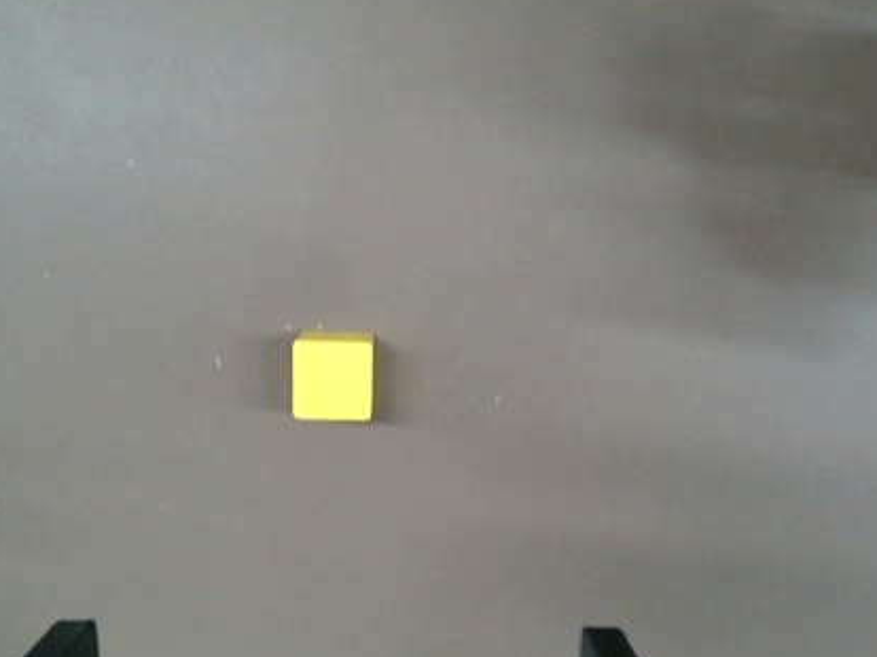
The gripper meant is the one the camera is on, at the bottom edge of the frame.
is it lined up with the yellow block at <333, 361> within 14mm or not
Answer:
Nope.
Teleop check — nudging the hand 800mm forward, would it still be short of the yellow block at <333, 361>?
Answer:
Nope.
